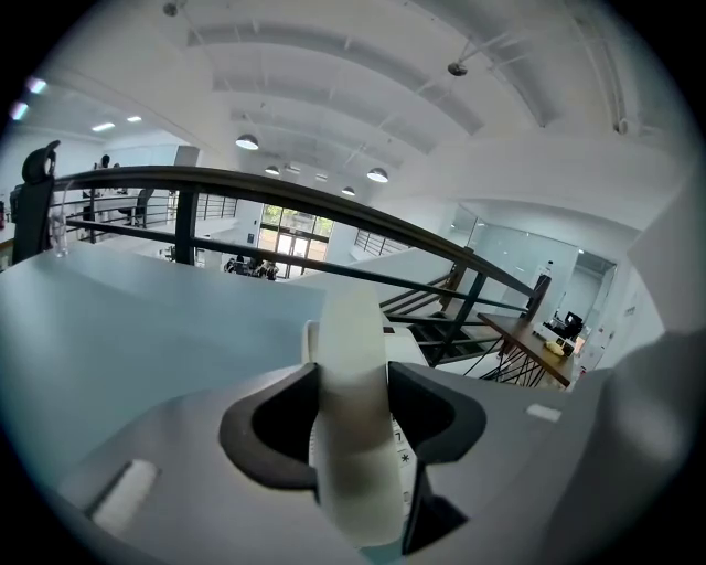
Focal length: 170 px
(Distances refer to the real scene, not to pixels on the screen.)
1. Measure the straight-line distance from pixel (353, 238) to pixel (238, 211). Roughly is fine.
17 ft.
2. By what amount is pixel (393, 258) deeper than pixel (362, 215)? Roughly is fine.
6 ft.
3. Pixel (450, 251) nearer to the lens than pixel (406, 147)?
Yep.
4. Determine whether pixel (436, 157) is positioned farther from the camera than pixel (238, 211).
Nope.
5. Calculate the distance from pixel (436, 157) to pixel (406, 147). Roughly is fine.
3 ft.
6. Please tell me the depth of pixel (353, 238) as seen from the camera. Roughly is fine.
26 ft.
